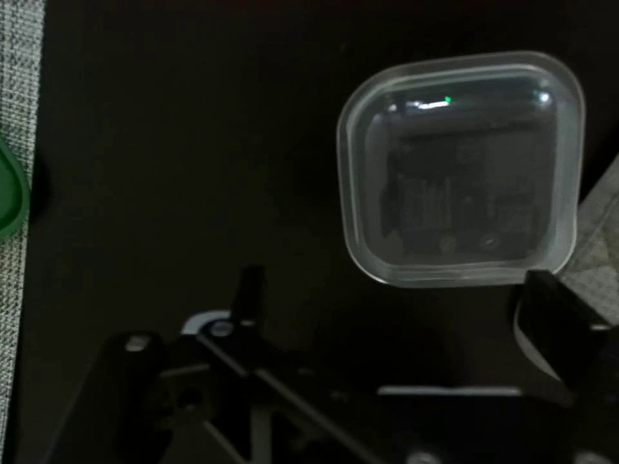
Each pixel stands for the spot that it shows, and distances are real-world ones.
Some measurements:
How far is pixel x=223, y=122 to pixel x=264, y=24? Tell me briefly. Just about 4.2 cm.
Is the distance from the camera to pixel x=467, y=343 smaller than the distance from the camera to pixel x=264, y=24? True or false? false
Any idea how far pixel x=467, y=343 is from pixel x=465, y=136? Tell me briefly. Straight line: 9.6 cm.
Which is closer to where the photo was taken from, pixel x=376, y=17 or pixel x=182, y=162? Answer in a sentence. Pixel x=376, y=17 is closer.
